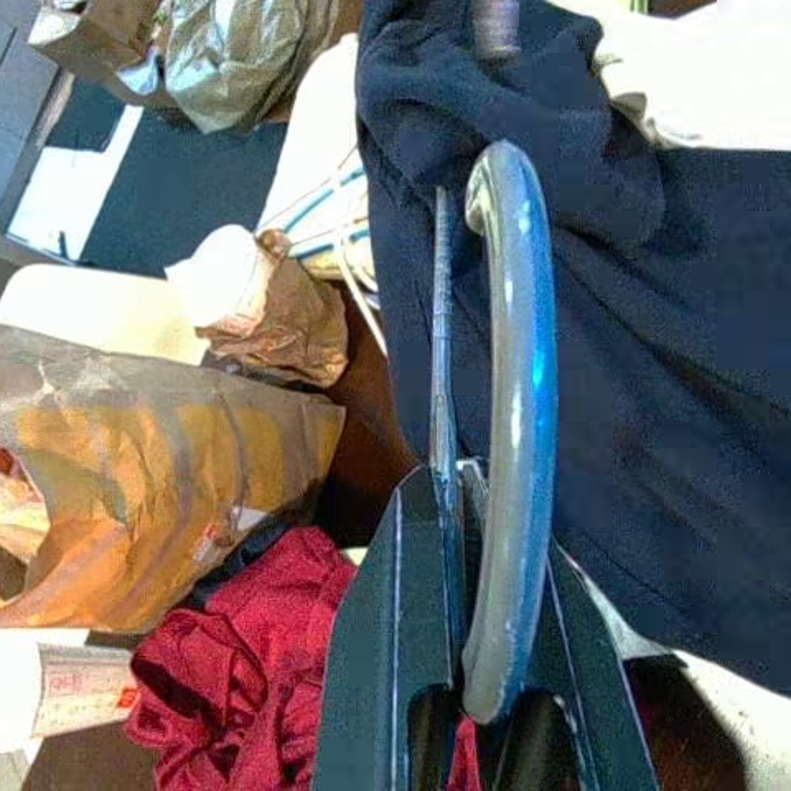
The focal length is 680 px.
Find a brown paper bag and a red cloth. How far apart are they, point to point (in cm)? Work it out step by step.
Brown paper bag: pixel (154, 460), depth ≈ 38.6 cm
Red cloth: pixel (229, 674), depth ≈ 40.3 cm
Offset across the image ≈ 13.6 cm
Depth offset = 40.3 - 38.6 = 1.7 cm
Total distance = sqrt(offset across the image^2 + depth offset^2) = sqrt(13.6^2 + 1.7^2) = 13.7 cm
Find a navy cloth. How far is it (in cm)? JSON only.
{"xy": [742, 498], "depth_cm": 22.2}
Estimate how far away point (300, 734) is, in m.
0.370
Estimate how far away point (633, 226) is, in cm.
22.5
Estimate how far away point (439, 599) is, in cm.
7.4
